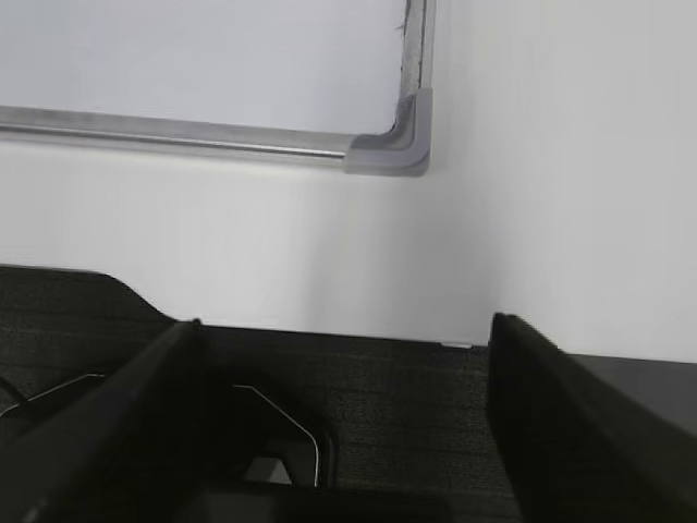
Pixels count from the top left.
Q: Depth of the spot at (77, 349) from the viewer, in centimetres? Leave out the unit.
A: 109.9
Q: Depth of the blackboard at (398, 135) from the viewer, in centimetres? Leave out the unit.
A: 30.5
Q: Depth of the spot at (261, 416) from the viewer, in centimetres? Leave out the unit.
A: 103.8
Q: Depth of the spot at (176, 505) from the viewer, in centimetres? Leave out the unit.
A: 10.3
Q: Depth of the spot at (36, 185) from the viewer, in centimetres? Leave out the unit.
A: 31.2
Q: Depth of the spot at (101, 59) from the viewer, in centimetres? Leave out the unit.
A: 32.2
